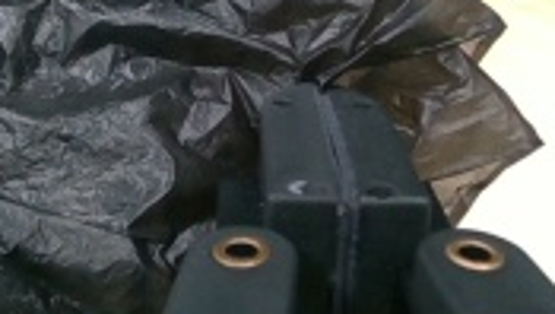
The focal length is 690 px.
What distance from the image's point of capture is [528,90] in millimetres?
354

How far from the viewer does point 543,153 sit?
329 millimetres

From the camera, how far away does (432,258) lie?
0.237 feet

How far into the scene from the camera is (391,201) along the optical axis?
79mm

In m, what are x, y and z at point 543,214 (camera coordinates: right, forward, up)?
(0.116, 0.310, -0.024)

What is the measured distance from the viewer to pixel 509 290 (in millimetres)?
67

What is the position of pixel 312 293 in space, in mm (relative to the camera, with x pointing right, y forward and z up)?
(4, 82, -16)

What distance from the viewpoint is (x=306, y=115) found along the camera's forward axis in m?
0.10

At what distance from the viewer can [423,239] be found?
0.08m

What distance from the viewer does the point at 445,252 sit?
0.241 feet

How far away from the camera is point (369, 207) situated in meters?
0.08
